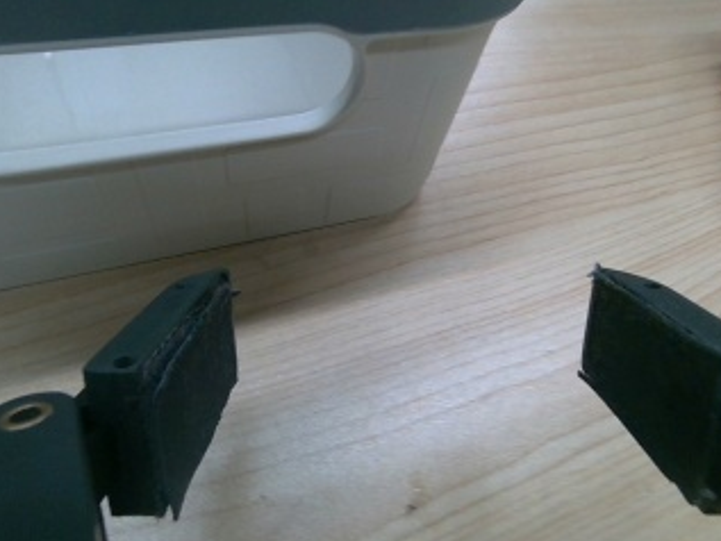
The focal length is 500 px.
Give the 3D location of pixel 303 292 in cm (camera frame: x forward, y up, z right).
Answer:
(15.0, -0.7, -1.7)

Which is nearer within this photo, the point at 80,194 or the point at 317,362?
the point at 80,194

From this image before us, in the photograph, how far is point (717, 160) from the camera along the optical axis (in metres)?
0.214

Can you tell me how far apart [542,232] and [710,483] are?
0.118 metres

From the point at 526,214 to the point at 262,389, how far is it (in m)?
0.113

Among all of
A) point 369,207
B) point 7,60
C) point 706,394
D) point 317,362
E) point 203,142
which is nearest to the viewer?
point 706,394

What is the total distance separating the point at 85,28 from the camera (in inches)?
3.21

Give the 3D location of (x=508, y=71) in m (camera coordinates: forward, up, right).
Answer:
(0.231, 0.093, 0.069)

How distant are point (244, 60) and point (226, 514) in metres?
0.176

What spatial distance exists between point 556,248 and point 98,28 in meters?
0.149

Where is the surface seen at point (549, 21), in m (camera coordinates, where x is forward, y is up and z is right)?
(0.263, 0.133, 0.101)

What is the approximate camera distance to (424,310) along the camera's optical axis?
0.153 meters

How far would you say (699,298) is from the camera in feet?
0.557

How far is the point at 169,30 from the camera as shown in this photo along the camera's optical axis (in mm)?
87

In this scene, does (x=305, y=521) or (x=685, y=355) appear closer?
(x=685, y=355)

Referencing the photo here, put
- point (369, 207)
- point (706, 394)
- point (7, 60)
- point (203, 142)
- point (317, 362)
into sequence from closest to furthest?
point (706, 394) → point (203, 142) → point (317, 362) → point (369, 207) → point (7, 60)

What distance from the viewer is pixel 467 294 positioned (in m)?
0.158

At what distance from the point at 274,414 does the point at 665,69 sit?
0.258m

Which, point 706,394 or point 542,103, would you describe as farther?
point 542,103

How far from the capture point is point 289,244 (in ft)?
0.524

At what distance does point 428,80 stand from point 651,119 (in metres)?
0.158

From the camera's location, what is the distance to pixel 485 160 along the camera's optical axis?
0.195 metres

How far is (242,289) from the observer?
14.8cm
